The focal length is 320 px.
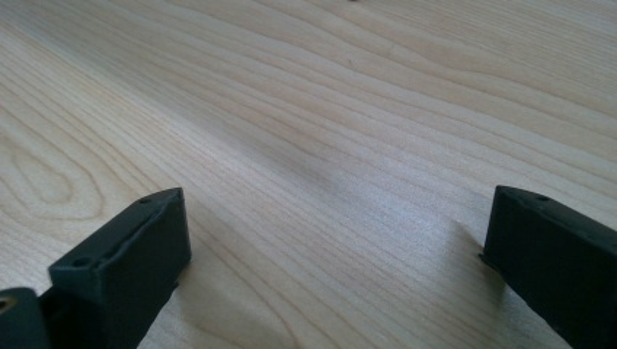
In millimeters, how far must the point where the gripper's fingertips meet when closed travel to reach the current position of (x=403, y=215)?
28

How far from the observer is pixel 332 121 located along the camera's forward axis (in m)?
0.135

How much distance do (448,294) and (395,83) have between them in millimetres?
91

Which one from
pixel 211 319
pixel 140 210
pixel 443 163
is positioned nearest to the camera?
pixel 140 210

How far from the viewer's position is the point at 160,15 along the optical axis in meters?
0.168

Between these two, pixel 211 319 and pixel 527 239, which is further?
pixel 211 319

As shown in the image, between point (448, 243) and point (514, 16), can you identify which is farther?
point (514, 16)

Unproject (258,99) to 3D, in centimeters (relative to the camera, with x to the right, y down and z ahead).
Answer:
(-2.2, -3.3, 14.1)

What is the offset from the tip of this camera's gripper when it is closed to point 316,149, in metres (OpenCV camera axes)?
(-0.005, -0.017, 0.017)

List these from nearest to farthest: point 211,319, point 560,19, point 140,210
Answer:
point 140,210
point 211,319
point 560,19

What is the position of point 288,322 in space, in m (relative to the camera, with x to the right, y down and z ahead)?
(-0.006, 0.047, 0.100)

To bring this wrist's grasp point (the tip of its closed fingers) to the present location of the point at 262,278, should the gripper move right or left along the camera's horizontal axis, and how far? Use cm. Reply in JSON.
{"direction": "left", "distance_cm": 2.4}

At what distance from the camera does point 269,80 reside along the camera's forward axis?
0.146 metres

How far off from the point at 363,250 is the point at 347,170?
0.032m

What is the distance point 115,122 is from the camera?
0.136m

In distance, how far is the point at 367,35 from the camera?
159mm

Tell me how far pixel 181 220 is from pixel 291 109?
7.4 cm

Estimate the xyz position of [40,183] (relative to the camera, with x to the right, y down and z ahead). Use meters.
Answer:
(-0.105, 0.004, 0.123)

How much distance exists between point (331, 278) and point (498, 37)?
0.146 meters

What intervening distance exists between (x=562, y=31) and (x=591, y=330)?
0.162 m

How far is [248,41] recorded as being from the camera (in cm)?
15.8

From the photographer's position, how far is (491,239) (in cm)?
8.7

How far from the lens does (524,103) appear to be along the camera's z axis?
139mm

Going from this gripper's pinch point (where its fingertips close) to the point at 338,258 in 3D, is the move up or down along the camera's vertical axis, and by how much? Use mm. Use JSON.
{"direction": "down", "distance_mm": 22}

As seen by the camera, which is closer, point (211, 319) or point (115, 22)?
point (211, 319)

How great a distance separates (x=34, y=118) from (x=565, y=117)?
0.757ft

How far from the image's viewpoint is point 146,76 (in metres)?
0.148
